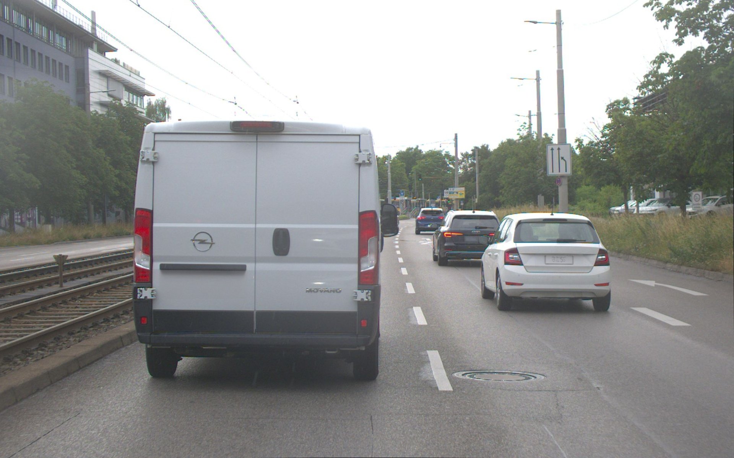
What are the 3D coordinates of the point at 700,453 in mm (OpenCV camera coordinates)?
(2148, 1454, 8370)

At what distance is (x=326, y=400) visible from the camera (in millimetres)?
10357

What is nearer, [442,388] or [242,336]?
[242,336]

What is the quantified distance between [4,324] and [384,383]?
8411 millimetres

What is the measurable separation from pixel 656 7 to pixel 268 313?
22.8 m

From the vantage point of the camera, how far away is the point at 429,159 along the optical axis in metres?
9.97

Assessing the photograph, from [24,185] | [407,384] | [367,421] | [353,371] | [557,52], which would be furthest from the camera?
[24,185]

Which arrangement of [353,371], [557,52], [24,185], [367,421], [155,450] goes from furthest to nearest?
[24,185] → [557,52] → [353,371] → [367,421] → [155,450]

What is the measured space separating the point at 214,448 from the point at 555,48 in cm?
5991

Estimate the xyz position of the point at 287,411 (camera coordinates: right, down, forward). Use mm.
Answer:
(-585, 1406, 9887)

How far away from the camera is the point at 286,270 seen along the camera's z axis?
9.94m

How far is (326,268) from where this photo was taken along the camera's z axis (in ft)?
32.6

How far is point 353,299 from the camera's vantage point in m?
9.91

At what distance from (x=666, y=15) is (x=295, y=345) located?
70.4 feet

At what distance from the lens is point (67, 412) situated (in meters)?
9.75

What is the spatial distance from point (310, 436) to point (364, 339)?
1.02 m

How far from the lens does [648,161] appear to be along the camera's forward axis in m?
37.9

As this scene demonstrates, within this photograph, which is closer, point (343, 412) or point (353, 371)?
point (343, 412)

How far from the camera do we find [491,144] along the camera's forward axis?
67099mm

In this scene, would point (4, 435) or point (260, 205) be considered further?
point (260, 205)

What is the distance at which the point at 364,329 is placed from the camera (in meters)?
9.87

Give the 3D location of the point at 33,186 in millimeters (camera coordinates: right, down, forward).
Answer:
(-19329, -2237, 76467)

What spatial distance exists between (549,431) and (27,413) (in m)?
3.82
